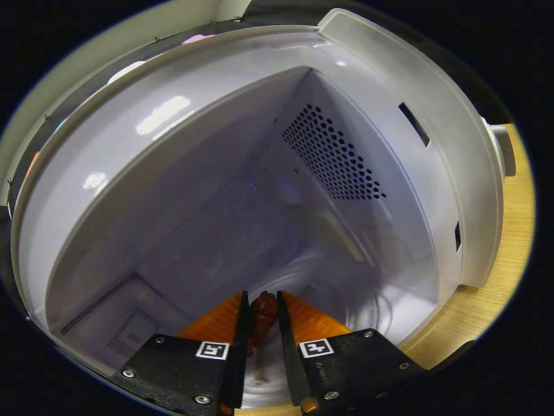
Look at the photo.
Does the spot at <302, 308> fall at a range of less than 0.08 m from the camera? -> no
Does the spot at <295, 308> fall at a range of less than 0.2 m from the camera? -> yes
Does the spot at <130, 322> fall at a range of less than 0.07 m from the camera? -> no
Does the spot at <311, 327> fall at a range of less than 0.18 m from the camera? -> yes
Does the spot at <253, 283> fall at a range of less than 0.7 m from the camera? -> yes
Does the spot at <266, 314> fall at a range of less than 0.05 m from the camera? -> no
